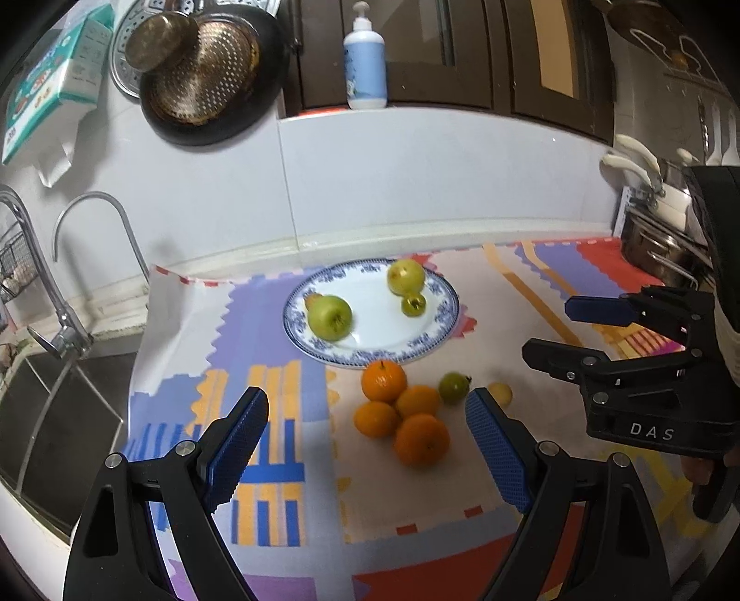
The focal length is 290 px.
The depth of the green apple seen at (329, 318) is 0.294 m.
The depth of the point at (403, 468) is 0.197 m.
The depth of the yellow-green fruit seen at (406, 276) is 0.350 m.
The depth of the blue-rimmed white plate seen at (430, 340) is 0.291 m.
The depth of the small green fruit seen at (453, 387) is 0.231 m.
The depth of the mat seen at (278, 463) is 0.204 m.
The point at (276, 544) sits 0.146 m from the camera.
